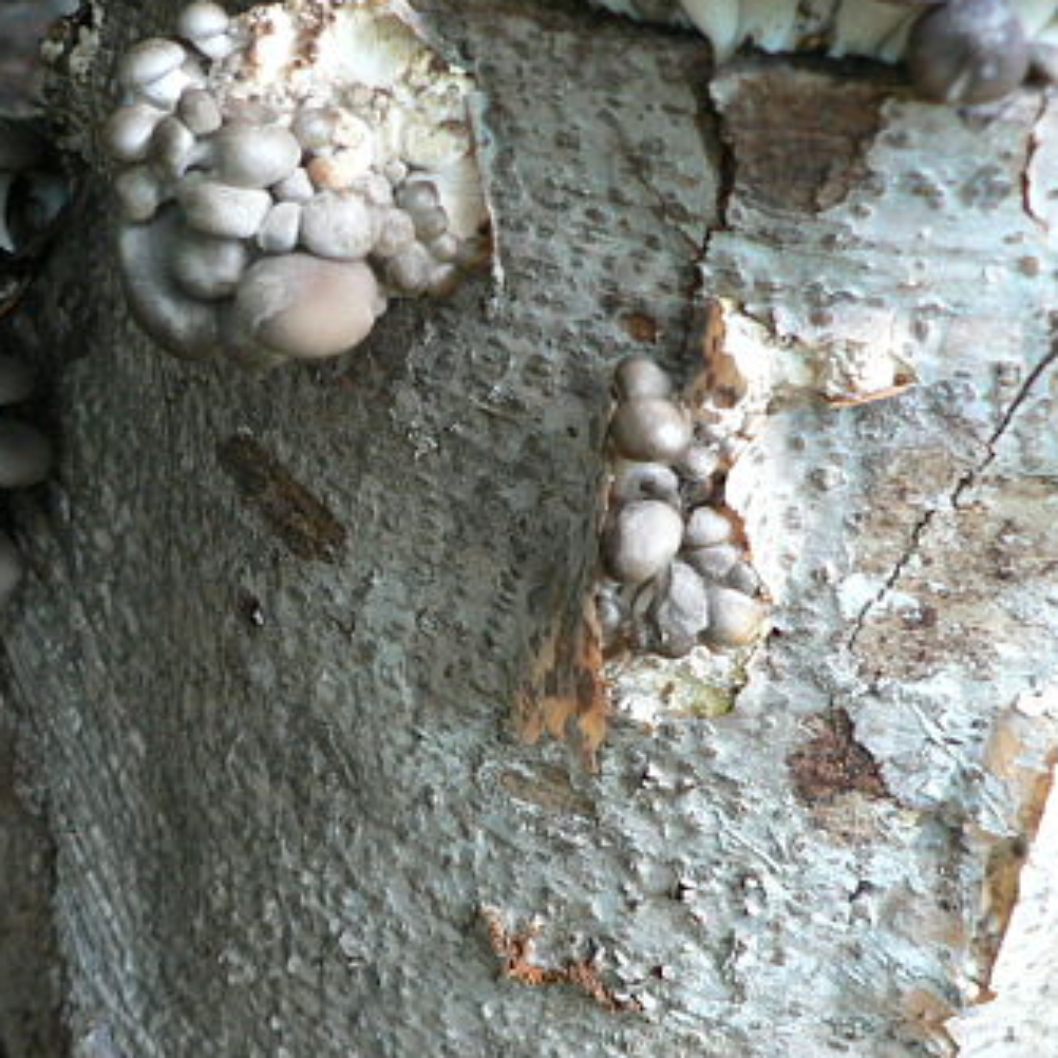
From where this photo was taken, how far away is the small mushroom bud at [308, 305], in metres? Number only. 0.844
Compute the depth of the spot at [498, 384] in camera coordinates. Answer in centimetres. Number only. 90.4
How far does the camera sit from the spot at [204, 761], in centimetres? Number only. 110.7
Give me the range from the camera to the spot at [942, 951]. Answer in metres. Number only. 0.917
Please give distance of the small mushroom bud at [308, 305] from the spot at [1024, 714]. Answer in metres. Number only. 0.272
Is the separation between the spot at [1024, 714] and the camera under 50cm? No.
